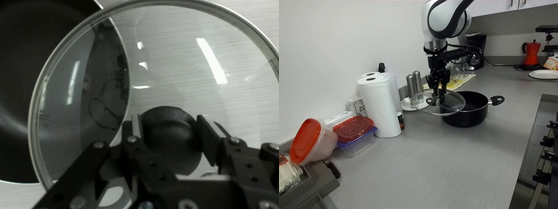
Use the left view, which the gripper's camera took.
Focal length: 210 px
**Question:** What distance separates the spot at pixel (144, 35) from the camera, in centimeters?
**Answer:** The spot at pixel (144, 35) sits about 32.7cm away.

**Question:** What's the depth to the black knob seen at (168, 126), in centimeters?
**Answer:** I'd say 15.4cm.

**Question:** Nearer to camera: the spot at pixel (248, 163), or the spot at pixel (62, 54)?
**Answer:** The spot at pixel (248, 163) is the nearer one.

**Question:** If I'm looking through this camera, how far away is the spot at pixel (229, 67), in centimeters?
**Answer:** It's 35.2cm away.

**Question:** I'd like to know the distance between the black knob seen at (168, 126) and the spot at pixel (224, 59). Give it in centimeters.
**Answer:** They're about 24.2cm apart.

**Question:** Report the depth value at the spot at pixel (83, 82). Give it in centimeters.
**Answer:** I'd say 20.5cm.

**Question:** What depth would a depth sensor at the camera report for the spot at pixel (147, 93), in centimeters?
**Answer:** About 35.2cm.

